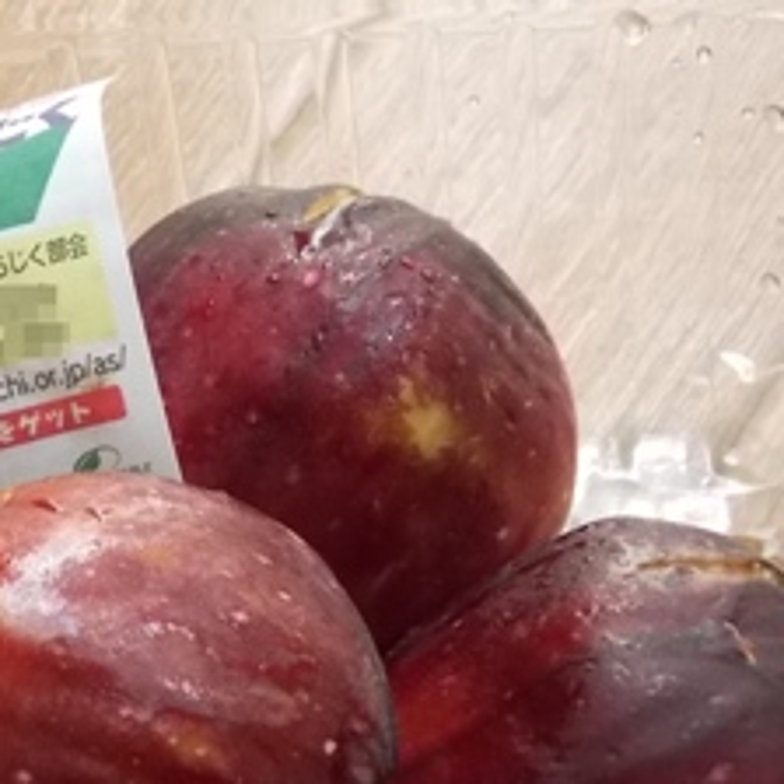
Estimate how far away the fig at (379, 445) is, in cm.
35.0
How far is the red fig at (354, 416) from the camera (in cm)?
35.0
